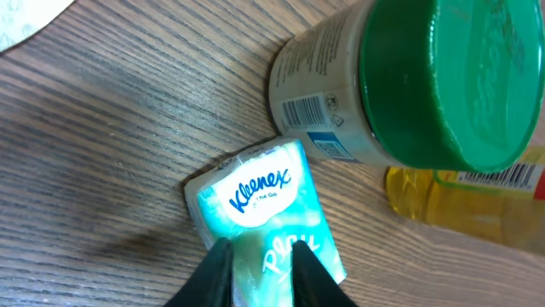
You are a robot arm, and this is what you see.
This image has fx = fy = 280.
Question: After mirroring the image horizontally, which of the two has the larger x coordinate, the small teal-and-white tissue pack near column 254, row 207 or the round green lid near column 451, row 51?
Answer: the small teal-and-white tissue pack

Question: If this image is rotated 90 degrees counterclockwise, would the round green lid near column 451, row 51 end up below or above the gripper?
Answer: above

